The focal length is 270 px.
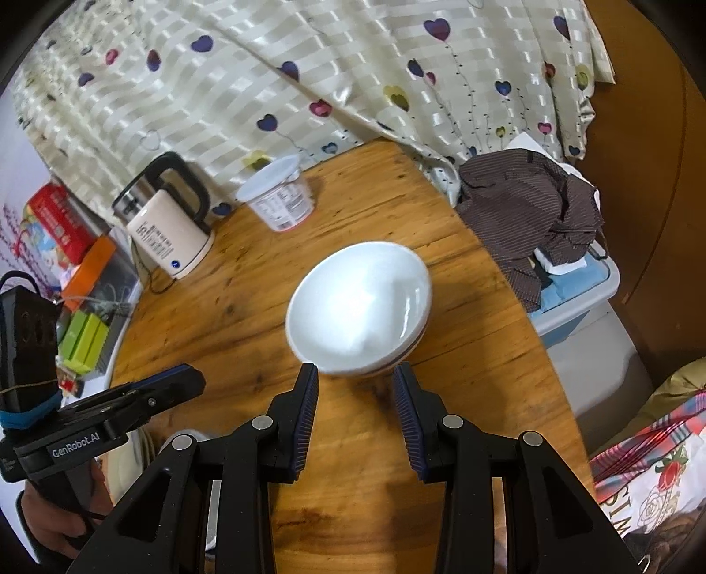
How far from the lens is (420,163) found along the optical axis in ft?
1.812

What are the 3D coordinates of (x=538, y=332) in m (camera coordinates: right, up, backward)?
(0.399, -0.070, -0.482)

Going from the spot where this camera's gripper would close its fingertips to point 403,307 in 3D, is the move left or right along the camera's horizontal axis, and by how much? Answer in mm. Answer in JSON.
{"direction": "right", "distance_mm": 37}

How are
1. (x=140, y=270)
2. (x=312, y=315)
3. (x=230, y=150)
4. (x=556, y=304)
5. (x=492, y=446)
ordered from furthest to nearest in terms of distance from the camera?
(x=140, y=270) > (x=230, y=150) > (x=556, y=304) > (x=312, y=315) > (x=492, y=446)

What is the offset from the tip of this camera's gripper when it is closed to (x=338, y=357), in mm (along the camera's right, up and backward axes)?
(-11, -5, -61)

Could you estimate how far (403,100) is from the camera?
1.556ft

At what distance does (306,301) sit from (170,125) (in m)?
0.570

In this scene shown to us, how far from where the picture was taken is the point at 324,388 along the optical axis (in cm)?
23.0

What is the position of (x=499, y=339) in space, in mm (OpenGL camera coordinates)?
(116, -32, -191)

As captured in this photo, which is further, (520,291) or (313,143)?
(313,143)

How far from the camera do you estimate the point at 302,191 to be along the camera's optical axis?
1.261 feet

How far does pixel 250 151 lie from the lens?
543 millimetres

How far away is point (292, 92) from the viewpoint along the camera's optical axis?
17.91 inches

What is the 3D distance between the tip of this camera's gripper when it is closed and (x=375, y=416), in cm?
8.9

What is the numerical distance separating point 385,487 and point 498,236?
54.2 centimetres

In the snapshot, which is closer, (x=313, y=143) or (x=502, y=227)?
(x=502, y=227)

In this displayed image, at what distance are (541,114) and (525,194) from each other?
29.2 cm

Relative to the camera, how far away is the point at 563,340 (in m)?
0.695

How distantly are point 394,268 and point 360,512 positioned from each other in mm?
191

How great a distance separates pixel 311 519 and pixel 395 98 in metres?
0.715

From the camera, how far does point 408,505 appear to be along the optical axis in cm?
14.7

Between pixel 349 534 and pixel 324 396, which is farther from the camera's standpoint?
pixel 324 396

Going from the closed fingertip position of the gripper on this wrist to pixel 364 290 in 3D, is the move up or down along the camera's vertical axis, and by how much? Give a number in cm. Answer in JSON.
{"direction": "up", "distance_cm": 4.4}

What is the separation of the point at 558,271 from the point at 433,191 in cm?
39.4

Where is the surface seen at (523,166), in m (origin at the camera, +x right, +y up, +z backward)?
(0.389, 0.304, -0.474)

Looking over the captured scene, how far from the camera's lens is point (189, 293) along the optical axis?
45.0 cm

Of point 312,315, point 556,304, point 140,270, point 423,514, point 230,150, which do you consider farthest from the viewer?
point 140,270
